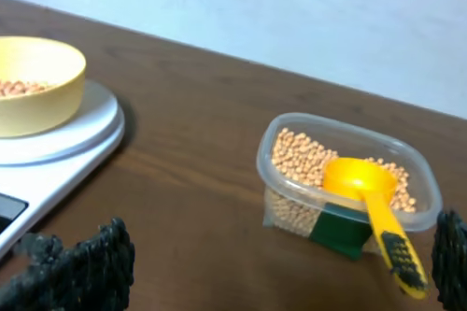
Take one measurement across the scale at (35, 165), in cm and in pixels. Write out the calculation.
True size: about 7.0 cm
Edges: (0, 139), (60, 200)
Size in pixels = sqrt((60 - 0)^2 + (200 - 139)^2) = 86 px
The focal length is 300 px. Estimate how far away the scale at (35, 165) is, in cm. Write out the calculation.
Distance from the camera = focal length * true size / size in pixels = 300 * 7.0 / 86 = 24.4 cm
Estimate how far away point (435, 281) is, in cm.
8.9
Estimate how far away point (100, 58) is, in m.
0.485
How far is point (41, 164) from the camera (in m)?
0.258
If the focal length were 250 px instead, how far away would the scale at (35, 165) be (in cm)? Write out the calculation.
Distance from the camera = focal length * true size / size in pixels = 250 * 7.0 / 86 = 20.3 cm
